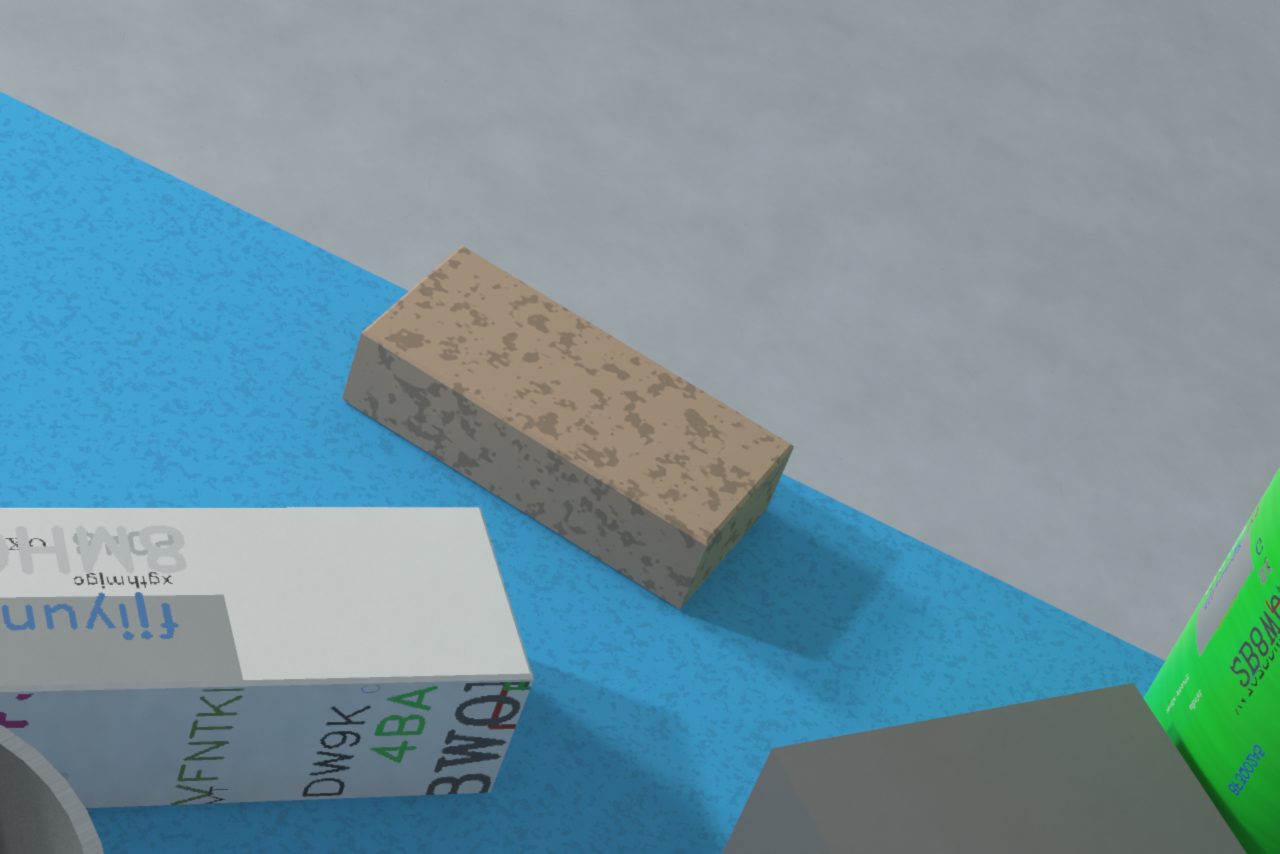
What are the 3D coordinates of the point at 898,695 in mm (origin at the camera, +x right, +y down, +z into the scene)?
(55, 58, 656)

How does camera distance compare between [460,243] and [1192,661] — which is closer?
[1192,661]

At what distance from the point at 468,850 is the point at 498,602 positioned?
0.159 ft

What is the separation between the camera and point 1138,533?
2065 millimetres

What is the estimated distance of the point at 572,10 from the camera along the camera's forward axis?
2.319m

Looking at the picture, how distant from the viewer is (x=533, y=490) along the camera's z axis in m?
0.659

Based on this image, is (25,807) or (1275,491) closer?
(25,807)

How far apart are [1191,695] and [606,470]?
13.4cm

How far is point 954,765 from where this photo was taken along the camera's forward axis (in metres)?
0.568

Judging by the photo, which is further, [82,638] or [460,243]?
[460,243]

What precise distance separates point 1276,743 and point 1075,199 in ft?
5.831

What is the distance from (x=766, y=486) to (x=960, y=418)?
56.84 inches

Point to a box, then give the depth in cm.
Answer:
(567,424), 65.6 cm

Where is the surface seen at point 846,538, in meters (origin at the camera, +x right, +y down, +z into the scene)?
(0.046, 0.025, 0.687)

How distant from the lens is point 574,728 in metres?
0.623

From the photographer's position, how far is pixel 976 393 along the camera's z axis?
212.4 centimetres

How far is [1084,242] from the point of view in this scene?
2.288m

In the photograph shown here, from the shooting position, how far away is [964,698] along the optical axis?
0.661 meters
